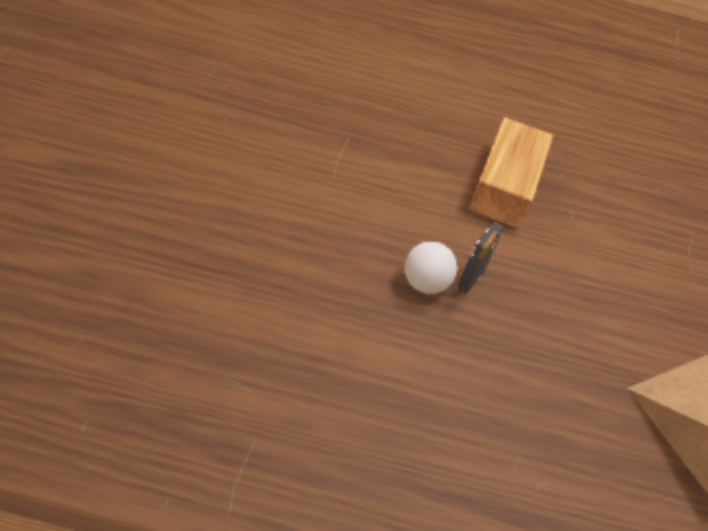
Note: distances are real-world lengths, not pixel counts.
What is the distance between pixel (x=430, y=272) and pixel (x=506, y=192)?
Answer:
11.0 cm
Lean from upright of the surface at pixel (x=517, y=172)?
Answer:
90°
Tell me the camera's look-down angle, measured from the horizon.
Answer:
49°
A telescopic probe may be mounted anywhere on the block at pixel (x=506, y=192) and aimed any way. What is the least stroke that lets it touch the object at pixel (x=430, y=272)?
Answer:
7.2 cm
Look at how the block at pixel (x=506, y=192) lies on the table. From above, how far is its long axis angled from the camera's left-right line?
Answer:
70°
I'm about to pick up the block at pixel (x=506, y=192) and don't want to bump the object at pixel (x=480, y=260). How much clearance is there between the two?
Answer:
5.6 cm
